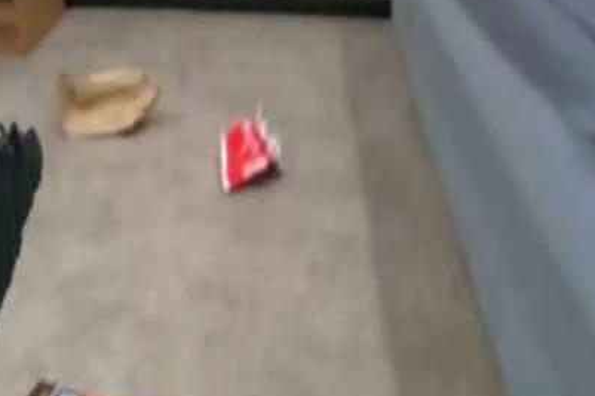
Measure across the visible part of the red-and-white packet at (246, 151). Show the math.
Real span: about 9.9 cm
Edge pixels: (219, 162), (277, 139)
Span in the image = sqrt((277 - 219)^2 + (162 - 139)^2) = 62 px
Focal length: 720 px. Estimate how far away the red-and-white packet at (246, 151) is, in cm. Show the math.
Depth = focal length * real span / span in the image = 720 * 9.9 / 62 = 115.0 cm
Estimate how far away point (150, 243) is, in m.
0.971
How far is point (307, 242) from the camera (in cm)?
98.8
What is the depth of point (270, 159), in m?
1.102
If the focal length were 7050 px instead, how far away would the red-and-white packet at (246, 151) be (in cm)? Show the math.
Depth = focal length * real span / span in the image = 7050 * 9.9 / 62 = 1125.7 cm
